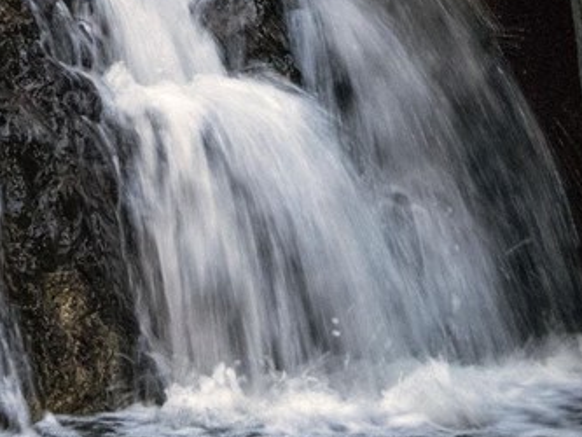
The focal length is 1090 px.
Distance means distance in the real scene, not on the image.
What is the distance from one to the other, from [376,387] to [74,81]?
2712 mm

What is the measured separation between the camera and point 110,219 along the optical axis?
6.41 m

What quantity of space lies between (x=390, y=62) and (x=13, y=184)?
11.8ft

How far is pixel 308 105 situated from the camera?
7.89m

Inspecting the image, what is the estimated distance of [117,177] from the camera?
21.7 feet

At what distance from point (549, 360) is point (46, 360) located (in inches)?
129

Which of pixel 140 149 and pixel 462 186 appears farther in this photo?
pixel 462 186

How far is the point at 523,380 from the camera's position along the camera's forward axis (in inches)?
263

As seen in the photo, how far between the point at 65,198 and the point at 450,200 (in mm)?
3022

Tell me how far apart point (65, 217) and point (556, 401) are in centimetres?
292

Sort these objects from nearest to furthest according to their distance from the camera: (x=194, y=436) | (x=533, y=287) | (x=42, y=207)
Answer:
1. (x=194, y=436)
2. (x=42, y=207)
3. (x=533, y=287)

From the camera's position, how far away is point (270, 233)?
22.3ft

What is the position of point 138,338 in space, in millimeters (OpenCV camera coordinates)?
(-852, 672, 6085)

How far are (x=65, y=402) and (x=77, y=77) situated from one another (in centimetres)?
231

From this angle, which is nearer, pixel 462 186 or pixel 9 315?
pixel 9 315

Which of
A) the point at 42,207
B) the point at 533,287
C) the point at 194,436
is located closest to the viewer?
the point at 194,436

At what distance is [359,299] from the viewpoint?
6.86 metres

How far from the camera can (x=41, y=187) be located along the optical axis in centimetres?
624

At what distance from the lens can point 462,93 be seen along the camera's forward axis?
8.73m

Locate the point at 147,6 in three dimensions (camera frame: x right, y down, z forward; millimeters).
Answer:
(-1098, -1631, 8304)

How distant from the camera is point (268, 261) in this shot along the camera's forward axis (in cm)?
670

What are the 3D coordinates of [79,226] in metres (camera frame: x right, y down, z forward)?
(-1.22, 0.05, 6.21)

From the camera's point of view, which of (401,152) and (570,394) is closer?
(570,394)
